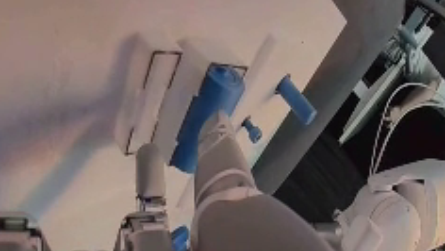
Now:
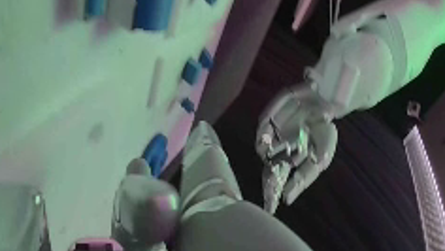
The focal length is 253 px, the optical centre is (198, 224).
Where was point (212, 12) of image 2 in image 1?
[256, 138]
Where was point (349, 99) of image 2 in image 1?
out of view
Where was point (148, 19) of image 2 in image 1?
[184, 162]
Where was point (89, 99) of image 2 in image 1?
[120, 202]
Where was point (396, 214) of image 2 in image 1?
out of view
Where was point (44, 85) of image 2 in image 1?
[80, 190]
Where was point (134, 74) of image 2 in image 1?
[168, 185]
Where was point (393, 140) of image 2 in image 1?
out of view
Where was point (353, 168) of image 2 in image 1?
out of view
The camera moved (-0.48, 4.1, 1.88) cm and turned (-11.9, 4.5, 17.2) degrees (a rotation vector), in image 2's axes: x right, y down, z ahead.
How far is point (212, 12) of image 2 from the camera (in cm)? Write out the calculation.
In image 1: (256, 138)
Lens distortion: too large to triangulate
Estimated depth ≈ 25.4 cm
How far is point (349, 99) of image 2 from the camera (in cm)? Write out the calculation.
In image 1: out of view, so can't triangulate
Estimated depth ≈ 29.1 cm
